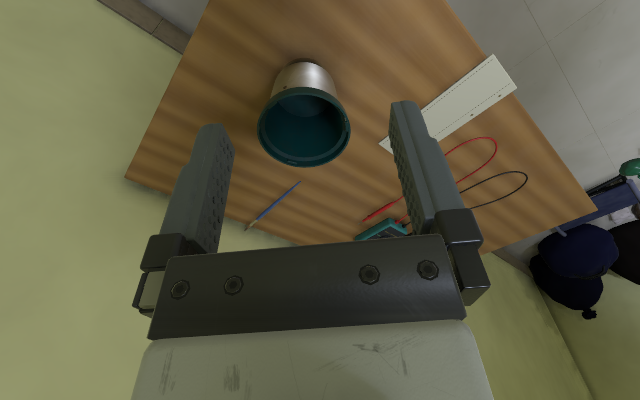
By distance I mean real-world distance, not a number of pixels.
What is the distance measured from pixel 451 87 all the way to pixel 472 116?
0.074 meters

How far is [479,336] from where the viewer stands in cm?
126.5

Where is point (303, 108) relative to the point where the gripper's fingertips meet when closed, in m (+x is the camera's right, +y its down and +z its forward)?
(-0.019, -0.104, 0.308)

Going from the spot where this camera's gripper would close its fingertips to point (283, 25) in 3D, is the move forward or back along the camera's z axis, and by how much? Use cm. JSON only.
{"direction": "forward", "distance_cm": 24.2}

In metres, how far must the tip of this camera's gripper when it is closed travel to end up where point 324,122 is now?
0.309

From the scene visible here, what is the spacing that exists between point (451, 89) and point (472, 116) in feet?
0.234

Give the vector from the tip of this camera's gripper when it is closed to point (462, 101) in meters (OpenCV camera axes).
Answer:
(0.226, -0.122, 0.330)

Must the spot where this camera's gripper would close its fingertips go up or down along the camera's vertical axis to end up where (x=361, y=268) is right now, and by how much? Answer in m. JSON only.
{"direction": "down", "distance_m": 0.047}

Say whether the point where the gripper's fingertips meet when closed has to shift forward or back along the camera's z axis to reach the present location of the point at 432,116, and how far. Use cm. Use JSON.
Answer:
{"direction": "forward", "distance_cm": 35.1}

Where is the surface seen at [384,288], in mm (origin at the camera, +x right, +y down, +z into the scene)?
(14, 19, 64)

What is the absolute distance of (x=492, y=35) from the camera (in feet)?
3.215

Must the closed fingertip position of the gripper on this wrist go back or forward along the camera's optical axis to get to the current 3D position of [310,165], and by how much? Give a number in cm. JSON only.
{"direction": "forward", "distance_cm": 27.3}

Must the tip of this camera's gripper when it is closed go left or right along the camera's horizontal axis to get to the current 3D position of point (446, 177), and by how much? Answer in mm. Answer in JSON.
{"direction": "right", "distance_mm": 45}

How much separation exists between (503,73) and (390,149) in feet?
0.644

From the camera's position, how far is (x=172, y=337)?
0.208ft

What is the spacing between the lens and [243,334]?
0.062 meters

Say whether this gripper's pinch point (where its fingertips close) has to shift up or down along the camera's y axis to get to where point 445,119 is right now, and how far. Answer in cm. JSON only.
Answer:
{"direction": "up", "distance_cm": 10.1}

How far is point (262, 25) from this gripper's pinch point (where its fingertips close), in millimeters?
313

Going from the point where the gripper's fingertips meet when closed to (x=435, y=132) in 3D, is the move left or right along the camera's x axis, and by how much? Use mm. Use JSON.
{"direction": "right", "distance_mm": 203}

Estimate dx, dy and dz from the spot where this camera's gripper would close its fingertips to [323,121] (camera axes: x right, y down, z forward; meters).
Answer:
(0.010, -0.083, 0.301)
